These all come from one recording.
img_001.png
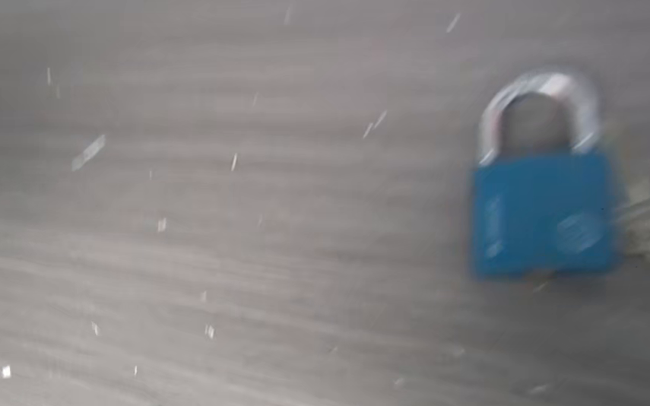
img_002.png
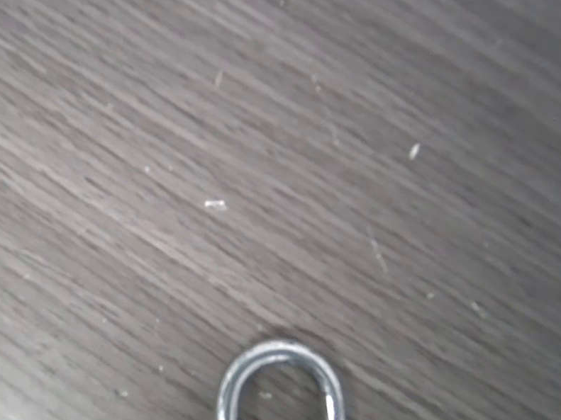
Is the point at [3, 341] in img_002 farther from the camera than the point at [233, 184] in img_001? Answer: nope
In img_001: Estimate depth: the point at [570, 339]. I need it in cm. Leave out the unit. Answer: 18.3
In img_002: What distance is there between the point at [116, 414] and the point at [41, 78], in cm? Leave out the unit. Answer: 7.0
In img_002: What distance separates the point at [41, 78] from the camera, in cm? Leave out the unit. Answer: 10.0
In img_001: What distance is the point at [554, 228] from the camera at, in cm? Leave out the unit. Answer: 18.1
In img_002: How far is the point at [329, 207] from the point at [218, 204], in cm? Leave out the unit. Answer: 2.3
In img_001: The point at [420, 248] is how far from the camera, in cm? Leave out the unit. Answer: 20.1
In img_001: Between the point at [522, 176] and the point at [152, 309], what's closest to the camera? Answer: point at [522, 176]
